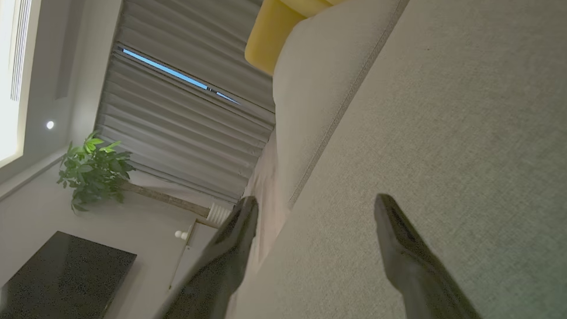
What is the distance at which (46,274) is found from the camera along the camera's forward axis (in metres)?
2.313

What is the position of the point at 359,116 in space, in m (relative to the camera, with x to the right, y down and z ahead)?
(0.093, -0.052, 0.348)

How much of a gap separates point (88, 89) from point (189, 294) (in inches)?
166.90

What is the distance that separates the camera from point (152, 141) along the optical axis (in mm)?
3923

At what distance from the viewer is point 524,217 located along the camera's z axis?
0.123 meters

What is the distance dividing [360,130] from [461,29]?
135 millimetres

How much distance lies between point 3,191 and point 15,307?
4.467 feet

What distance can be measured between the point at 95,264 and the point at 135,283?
1.192ft

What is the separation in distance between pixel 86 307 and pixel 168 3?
118.90 inches

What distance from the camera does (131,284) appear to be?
2633mm

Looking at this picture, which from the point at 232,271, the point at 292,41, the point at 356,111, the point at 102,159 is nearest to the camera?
the point at 232,271

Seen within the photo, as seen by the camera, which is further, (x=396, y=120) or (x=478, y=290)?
(x=396, y=120)

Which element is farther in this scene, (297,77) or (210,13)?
(210,13)

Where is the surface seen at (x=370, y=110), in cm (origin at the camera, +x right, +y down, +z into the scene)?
(9.8, -5.5, 32.3)

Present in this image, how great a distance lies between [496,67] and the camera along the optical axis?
6.85 inches

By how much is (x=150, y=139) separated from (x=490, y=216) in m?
4.192

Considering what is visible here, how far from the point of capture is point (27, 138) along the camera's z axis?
3143mm

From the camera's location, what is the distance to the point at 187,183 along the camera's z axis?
4154 millimetres

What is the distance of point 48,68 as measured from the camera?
307.7cm

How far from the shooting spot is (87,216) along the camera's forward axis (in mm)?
3066

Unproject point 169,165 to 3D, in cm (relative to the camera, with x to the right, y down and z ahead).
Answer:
(-152.4, 9.5, 405.4)

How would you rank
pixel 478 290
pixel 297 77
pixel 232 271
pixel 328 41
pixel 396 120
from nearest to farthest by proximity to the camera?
pixel 232 271 < pixel 478 290 < pixel 396 120 < pixel 328 41 < pixel 297 77

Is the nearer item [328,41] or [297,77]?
[328,41]
